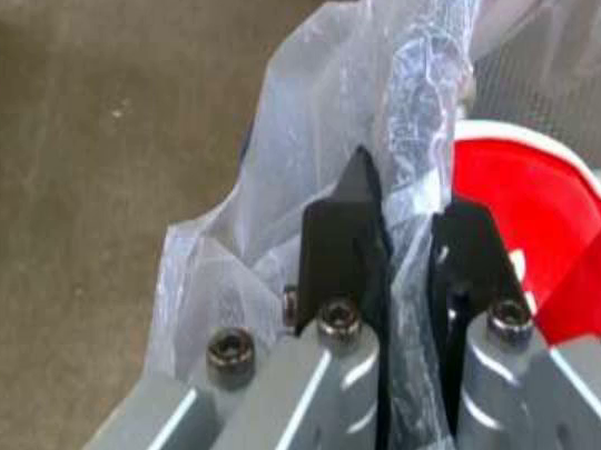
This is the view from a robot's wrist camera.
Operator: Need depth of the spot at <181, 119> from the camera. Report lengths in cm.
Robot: approximately 72.8 cm
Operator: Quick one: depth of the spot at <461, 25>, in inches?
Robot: approximately 4.8 in
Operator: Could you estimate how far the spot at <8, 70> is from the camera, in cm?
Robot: approximately 67.8 cm
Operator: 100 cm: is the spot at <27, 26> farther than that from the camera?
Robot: no
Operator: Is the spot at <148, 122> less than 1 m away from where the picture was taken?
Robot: yes
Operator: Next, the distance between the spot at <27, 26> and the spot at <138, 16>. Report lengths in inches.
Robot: approximately 5.8 in
